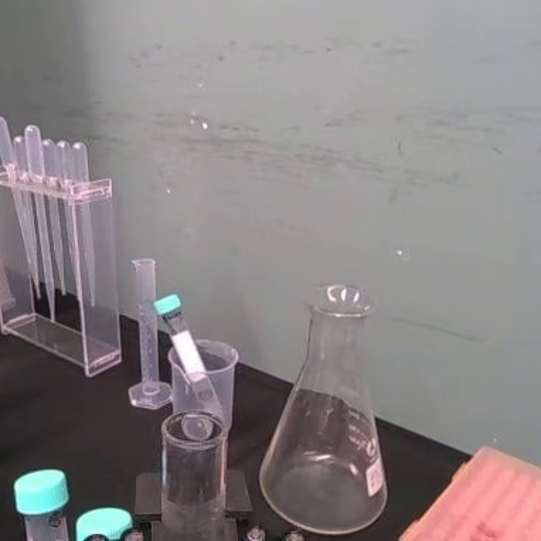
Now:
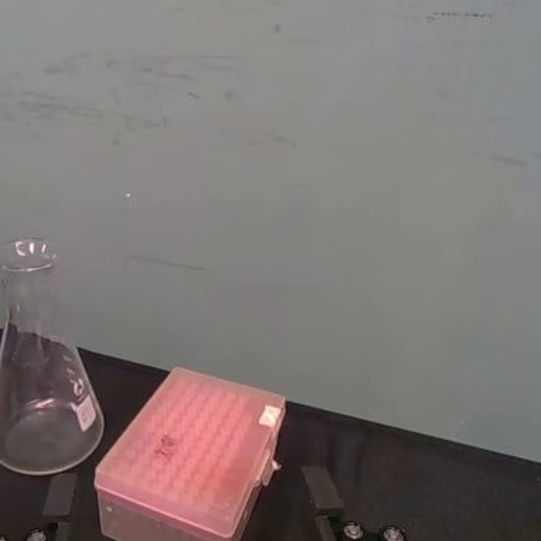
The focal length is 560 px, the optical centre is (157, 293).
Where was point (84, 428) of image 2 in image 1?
[371, 493]
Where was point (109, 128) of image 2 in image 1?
[389, 182]
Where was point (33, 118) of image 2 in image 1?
[306, 170]
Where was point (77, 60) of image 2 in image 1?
[362, 113]
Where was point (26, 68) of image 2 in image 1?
[306, 122]
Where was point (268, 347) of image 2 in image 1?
out of view
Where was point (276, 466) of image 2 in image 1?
out of view
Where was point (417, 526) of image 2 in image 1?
out of view
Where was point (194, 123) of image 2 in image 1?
[493, 180]
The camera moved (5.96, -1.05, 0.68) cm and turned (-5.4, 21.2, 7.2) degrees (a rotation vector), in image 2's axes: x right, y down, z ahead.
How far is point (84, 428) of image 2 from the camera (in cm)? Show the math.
Match in image 1: (371, 493)
Lens distortion: small
Without the rotation = (371, 493) rotated by (5.4, -21.2, -7.2) degrees = (170, 410)
Shift in x = 170 - 84 = 86 px
Pixels from centre = 170 - 157 = 13 px
Depth = (focal length * move right - pixels from centre * move ahead) / shift = (560 * 5.96 - 13 * 0.68) / 86 = (3337.6 - 8.84) / 86 = 3328.76 / 86 = 38.7 cm
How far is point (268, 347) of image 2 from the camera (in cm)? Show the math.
Match in image 1: out of view, so can't triangulate
Depth by eye: about 74.2 cm
